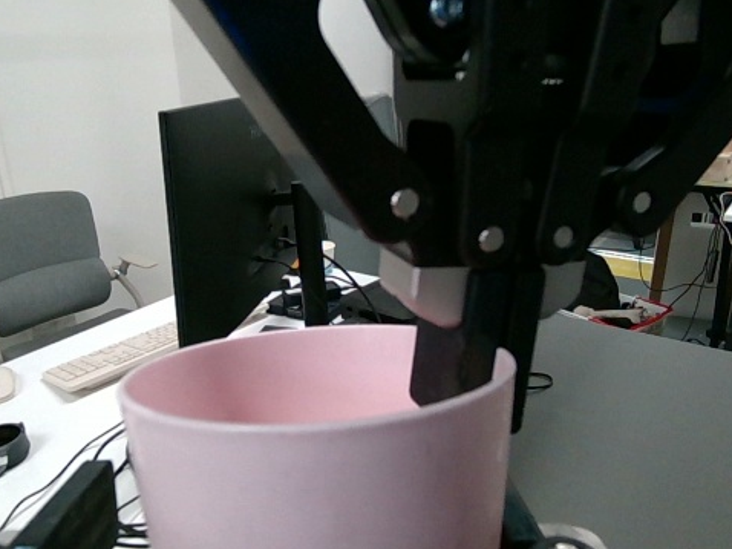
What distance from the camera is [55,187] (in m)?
2.177

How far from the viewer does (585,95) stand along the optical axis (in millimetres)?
126

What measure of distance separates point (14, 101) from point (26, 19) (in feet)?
0.959

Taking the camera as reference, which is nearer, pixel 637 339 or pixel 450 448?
pixel 450 448

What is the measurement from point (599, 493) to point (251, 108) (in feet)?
2.419

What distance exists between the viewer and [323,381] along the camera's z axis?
0.167 metres

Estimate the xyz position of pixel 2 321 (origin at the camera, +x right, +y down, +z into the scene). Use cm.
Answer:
(-117.1, 15.1, 183.1)

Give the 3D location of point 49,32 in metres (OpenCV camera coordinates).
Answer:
(-1.147, -0.876, 2.064)

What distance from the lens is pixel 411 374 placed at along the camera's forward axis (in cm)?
15.8

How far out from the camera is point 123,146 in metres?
2.379

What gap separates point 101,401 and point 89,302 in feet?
4.126

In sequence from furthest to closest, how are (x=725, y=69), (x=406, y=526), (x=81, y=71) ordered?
(x=81, y=71) → (x=725, y=69) → (x=406, y=526)

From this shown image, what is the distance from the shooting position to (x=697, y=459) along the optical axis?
2.564 ft

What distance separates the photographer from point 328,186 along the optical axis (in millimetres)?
121

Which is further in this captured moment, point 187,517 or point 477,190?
point 477,190

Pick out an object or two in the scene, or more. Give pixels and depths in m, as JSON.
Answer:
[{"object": "cup", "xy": [325, 494], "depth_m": 0.092}]

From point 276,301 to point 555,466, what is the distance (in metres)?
0.668

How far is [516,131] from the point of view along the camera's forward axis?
0.411ft
